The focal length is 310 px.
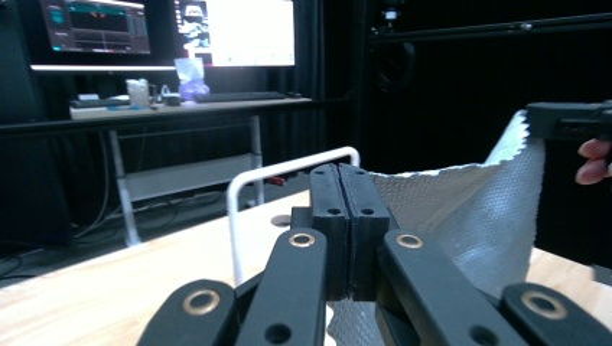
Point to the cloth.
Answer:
(462,216)

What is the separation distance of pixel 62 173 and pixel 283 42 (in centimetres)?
139.8

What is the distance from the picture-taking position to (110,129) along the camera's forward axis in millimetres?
961

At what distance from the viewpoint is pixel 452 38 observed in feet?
4.080

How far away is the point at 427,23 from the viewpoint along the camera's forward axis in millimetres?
1385

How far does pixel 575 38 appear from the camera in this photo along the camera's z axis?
3.238 feet

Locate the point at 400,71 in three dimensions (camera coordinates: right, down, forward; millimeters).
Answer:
(462, -502, 1534)

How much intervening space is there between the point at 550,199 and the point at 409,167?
611 mm

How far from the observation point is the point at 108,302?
383 millimetres

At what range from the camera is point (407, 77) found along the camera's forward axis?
58.92 inches

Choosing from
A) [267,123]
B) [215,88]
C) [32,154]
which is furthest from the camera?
[267,123]

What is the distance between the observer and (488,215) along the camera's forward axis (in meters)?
0.212

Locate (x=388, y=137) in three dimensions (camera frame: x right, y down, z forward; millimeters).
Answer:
(442, -192, 1678)

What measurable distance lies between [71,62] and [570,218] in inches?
79.54

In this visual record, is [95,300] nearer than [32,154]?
Yes

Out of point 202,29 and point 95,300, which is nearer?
point 95,300

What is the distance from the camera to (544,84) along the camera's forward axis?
42.47 inches

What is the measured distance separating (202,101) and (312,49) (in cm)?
143.9
